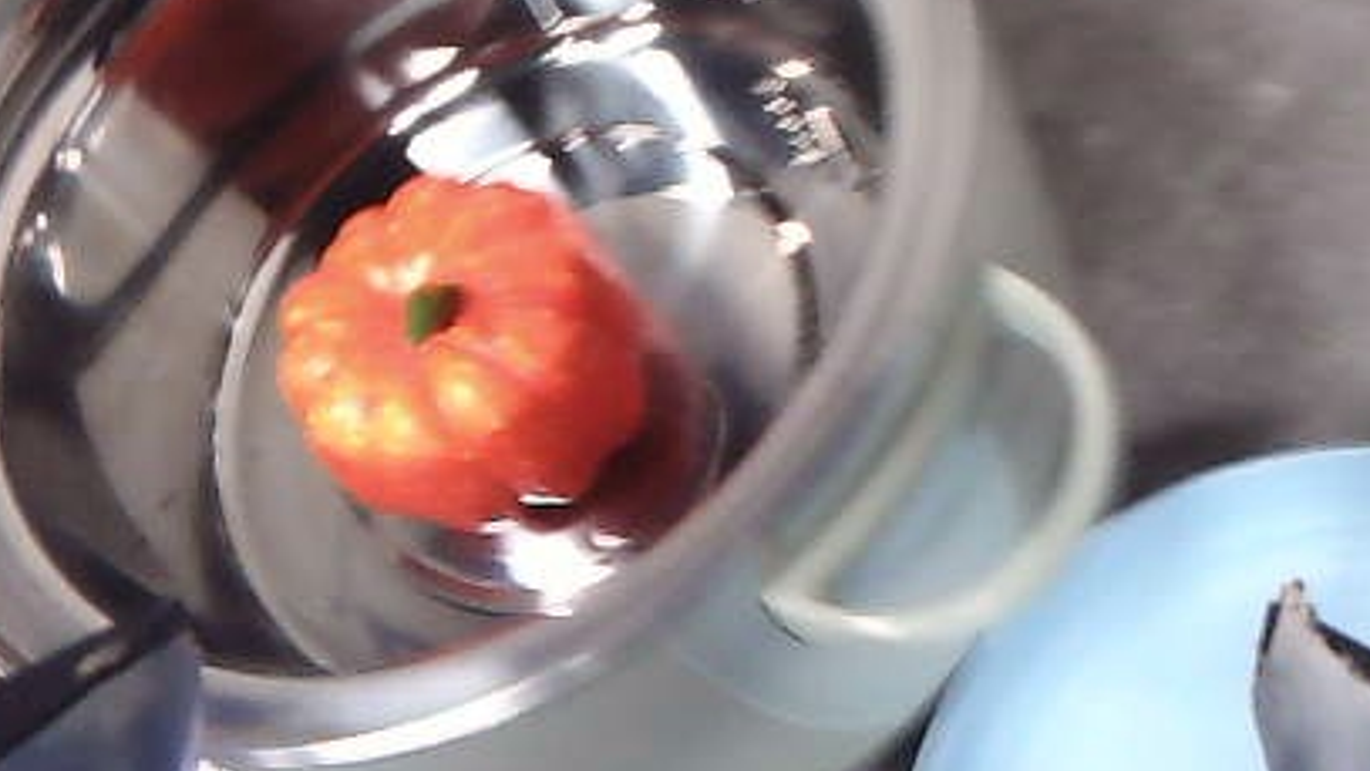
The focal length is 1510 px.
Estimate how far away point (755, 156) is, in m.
0.39
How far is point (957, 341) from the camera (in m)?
0.26
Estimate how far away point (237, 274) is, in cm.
37.6
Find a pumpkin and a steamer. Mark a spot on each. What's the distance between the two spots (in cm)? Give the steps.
Pumpkin: pixel (462, 348), depth ≈ 31.6 cm
Steamer: pixel (641, 627), depth ≈ 23.9 cm
Difference in the image plane ≈ 6.1 cm
Depth difference = 31.6 - 23.9 = 7.7 cm
Total distance = √(difference in the image plane² + depth difference²) = √(6.1² + 7.7²) = 9.8 cm
